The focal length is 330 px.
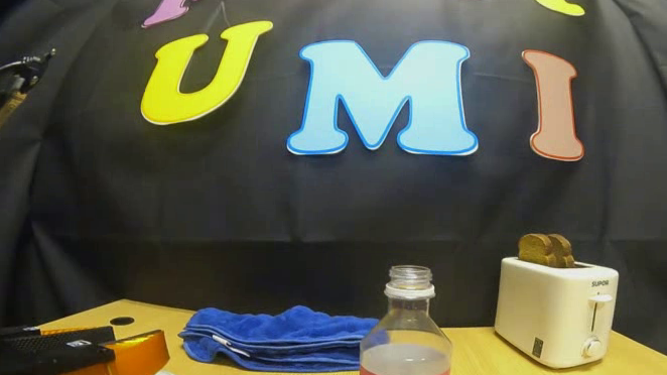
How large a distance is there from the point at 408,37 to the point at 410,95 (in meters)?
0.181

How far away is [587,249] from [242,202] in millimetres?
712

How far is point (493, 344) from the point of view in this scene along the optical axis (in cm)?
42.3

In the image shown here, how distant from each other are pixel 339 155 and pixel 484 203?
0.939ft

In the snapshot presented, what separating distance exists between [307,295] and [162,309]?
1.199 feet

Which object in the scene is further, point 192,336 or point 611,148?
point 611,148

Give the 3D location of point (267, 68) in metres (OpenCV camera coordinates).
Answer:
(-0.154, -0.307, 0.674)

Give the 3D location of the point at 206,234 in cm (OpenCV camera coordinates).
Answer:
(-26.7, 9.7, 63.3)

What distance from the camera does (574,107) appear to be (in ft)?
1.831

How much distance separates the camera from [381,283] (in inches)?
22.02

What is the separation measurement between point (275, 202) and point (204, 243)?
18.6cm

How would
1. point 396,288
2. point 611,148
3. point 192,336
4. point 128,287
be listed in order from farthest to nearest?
1. point 128,287
2. point 611,148
3. point 192,336
4. point 396,288

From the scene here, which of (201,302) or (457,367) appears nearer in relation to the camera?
(457,367)

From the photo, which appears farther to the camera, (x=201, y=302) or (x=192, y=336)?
(x=201, y=302)

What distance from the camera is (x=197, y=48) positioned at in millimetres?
719

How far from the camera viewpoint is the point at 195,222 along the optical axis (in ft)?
2.104

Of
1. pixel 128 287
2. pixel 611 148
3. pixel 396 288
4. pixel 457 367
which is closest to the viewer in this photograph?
pixel 396 288

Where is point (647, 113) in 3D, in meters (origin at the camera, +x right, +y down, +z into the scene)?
(0.771, -0.290, 0.524)

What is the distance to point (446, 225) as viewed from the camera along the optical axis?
1.820 feet

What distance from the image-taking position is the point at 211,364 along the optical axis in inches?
14.76

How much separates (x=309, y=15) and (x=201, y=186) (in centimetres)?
51.8

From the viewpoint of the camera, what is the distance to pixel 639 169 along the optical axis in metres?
0.504

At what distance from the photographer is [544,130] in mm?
558
